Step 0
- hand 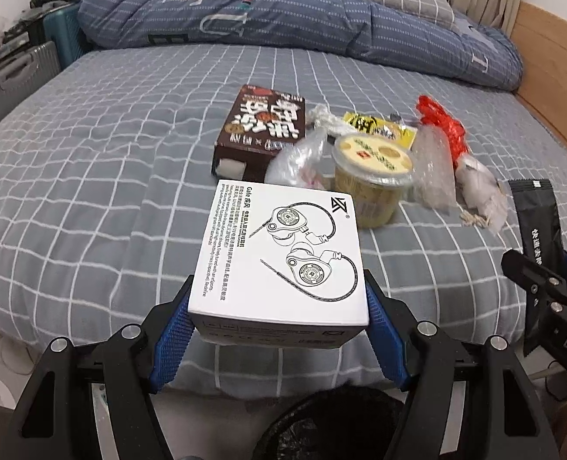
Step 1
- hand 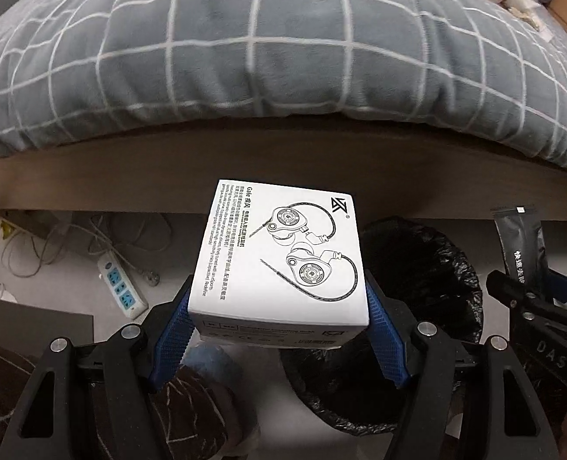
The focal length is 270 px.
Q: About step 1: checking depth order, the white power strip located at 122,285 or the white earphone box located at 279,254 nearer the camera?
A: Pretty sure it's the white earphone box.
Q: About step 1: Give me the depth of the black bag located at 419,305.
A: Its depth is about 391mm.
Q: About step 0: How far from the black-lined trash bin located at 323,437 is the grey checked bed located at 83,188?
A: About 687mm, straight-line.
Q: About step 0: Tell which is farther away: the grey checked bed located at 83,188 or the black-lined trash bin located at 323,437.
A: The farther one is the black-lined trash bin.
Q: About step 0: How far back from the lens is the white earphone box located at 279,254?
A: Depth: 108mm.
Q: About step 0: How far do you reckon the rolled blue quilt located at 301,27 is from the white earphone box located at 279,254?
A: About 813mm.
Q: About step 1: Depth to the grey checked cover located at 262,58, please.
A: The depth is 113mm.
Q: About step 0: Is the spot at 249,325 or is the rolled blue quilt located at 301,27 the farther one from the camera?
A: Farther: the rolled blue quilt located at 301,27
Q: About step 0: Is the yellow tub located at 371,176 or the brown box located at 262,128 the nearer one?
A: The closer one is the yellow tub.
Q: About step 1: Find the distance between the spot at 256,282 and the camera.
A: 99mm, roughly.
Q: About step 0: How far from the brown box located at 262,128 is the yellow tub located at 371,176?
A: They're about 131mm apart.
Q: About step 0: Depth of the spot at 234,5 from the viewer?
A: The depth is 593mm.
